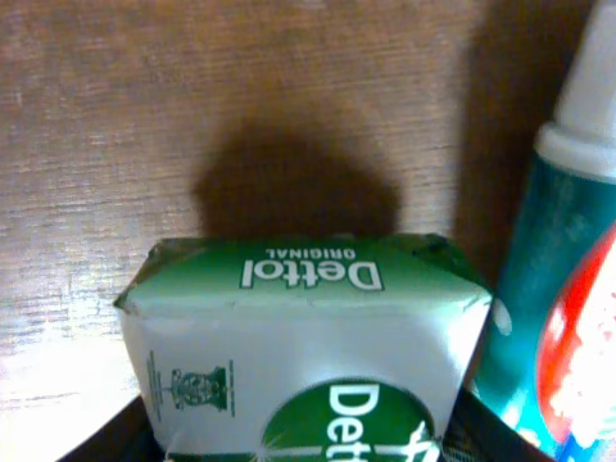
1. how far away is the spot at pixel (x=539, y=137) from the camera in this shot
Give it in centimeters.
7.0 centimeters
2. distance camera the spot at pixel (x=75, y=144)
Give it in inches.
3.0 inches
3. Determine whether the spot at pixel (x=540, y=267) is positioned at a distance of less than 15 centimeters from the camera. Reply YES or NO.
YES
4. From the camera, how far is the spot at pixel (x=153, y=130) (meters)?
0.077 meters
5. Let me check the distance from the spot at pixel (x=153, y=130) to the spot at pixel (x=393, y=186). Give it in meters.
0.047 meters
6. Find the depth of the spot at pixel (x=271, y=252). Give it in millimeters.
70 millimeters
